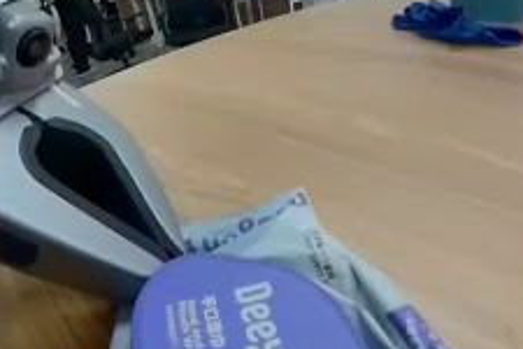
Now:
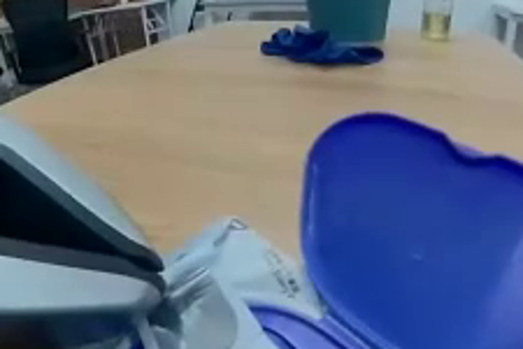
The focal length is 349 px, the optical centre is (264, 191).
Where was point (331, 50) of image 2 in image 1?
[463, 28]
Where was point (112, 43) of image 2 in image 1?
[257, 9]
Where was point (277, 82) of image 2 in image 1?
[403, 60]
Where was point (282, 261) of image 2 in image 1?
[324, 245]
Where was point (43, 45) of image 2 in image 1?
[191, 9]
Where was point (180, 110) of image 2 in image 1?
[296, 81]
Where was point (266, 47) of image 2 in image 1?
[397, 21]
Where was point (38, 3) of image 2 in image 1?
out of view
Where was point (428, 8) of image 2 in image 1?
out of view
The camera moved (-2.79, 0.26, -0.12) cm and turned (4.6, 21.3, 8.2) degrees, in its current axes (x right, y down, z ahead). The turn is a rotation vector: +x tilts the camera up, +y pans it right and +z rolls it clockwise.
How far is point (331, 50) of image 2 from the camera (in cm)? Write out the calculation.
Same point in image 1: (463, 28)
Lens distortion: too large to triangulate
Depth by eye: about 48.5 cm
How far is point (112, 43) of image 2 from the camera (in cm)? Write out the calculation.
Same point in image 1: (257, 9)
Lens distortion: too large to triangulate
Depth by eye: about 336.4 cm
